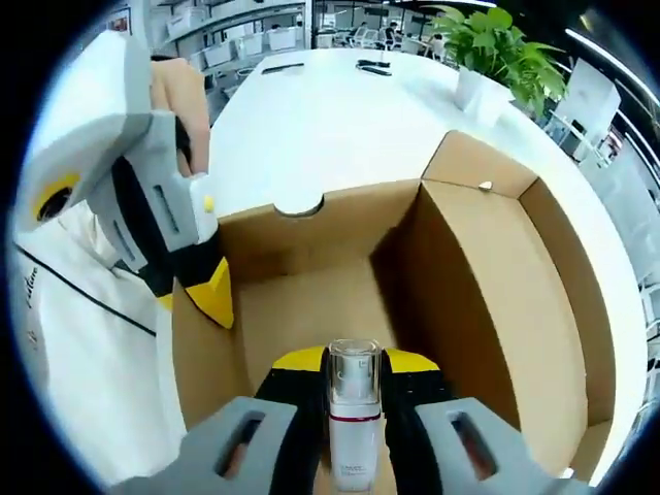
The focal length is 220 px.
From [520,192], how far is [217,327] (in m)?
0.303

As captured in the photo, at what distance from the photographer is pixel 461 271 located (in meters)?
0.109

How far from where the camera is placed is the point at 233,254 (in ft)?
0.456

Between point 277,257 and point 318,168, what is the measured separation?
0.511 feet

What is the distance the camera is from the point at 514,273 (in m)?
0.111

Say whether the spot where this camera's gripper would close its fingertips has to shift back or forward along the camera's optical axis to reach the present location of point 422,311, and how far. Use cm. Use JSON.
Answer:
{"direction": "forward", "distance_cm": 2.9}

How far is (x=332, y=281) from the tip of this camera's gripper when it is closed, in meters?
0.075

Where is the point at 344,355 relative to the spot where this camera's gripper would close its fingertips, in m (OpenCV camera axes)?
(-0.013, -0.003, -0.026)

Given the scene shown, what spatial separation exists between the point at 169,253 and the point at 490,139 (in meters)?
0.562

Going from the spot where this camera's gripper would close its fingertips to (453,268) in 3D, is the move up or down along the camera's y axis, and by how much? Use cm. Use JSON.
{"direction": "up", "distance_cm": 4.5}

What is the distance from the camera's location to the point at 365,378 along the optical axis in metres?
0.097

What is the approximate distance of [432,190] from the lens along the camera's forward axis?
128mm

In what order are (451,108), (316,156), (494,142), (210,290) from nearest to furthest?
(210,290) < (316,156) < (494,142) < (451,108)

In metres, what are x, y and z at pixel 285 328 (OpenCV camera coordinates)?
(-0.053, 0.064, 0.169)

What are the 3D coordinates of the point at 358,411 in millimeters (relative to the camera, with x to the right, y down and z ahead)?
(5, 78, 85)

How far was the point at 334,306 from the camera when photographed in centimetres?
18.0

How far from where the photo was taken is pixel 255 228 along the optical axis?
12.4 centimetres

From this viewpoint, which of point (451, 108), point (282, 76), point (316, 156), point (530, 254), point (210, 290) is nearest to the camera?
point (210, 290)

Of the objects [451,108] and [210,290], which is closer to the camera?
[210,290]

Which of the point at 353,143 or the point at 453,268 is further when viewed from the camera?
the point at 353,143

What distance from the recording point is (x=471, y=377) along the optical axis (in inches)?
3.89

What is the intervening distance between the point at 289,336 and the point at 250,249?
3.11 inches

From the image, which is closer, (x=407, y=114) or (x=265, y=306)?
(x=265, y=306)

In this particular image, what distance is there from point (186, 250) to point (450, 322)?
0.157 meters

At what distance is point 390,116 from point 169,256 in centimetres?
42.2

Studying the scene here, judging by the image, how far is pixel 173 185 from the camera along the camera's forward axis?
7.0 centimetres

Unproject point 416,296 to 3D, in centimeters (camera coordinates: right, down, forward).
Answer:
(5.4, 3.6, 16.6)
